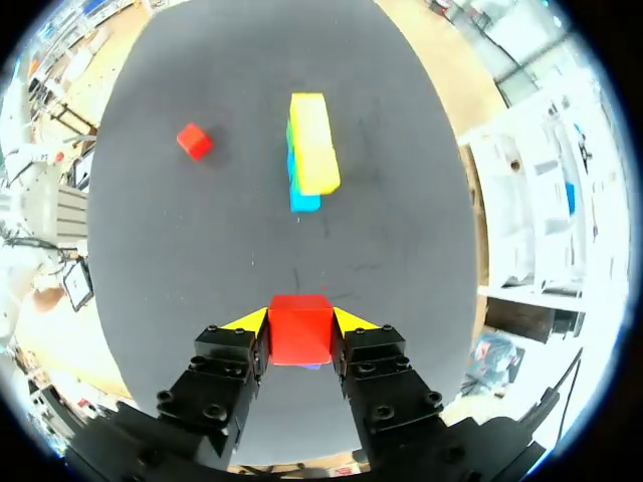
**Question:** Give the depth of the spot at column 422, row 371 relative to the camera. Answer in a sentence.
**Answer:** From the viewpoint of this photo, the spot at column 422, row 371 is 28.3 centimeters away.

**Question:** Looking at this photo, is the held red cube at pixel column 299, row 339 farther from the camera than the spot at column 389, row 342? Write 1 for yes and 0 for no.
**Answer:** 1

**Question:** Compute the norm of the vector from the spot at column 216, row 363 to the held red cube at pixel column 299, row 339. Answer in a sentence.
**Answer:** As the crow flies, the spot at column 216, row 363 to the held red cube at pixel column 299, row 339 is 4.6 centimeters.

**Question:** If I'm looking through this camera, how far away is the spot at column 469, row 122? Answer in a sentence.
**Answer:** In this image, the depth of the spot at column 469, row 122 is roughly 124.6 centimeters.

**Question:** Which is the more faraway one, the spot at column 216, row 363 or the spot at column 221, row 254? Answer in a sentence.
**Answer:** Of the spot at column 216, row 363 and the spot at column 221, row 254, the one farther from the camera is the spot at column 221, row 254.

